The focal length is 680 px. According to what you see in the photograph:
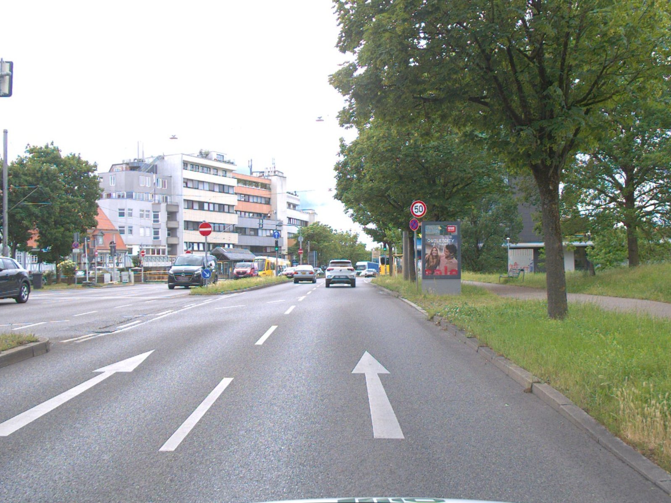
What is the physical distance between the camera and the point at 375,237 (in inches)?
2039

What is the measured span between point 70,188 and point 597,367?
60333 millimetres

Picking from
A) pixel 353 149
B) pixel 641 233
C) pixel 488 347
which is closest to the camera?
pixel 488 347

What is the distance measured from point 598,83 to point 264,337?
23.6 ft

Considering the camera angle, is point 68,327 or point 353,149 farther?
point 353,149

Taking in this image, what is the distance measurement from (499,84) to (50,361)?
828 centimetres

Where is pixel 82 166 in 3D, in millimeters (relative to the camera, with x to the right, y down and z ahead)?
(-21662, -6950, 58707)

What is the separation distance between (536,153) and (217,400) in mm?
7825

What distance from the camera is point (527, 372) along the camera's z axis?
7.89m

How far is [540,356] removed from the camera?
849 cm

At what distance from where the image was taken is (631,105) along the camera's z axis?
38.6 feet

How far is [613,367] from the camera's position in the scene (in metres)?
7.16

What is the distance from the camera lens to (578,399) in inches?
258

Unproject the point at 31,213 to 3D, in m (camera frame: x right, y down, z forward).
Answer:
(-22.45, -2.70, 50.69)

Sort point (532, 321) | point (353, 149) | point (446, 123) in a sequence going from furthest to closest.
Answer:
point (353, 149) → point (446, 123) → point (532, 321)

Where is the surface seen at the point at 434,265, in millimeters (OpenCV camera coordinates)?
(3537, 469, 24075)

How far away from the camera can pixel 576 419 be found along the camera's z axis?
6140 mm

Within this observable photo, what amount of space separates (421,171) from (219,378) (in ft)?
64.8

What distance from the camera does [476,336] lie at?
1131 centimetres

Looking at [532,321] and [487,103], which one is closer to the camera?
[532,321]

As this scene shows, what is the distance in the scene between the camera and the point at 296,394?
290 inches

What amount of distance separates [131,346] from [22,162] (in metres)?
45.2

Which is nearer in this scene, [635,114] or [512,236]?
[635,114]
